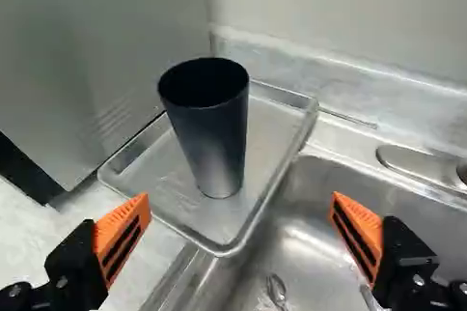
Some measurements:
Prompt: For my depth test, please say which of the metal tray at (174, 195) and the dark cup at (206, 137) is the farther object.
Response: the metal tray

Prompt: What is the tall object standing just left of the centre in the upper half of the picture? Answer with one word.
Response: Cup

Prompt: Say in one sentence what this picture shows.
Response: A dark cup stands on a metal tray beside a metal sink, with your two orange and black gripper fingers in view.

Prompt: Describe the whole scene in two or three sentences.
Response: A tall dark cup stands on a rectangular metal tray that sits at the edge of a metal sink, with a spoon-like utensil lying in the basin. A large grey panel rises at the left, and a pale wall is behind the sink. Your orange and black gripper fingers reach in from the lower left and lower right.

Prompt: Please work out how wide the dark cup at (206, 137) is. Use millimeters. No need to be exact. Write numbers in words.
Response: seventy-five millimetres

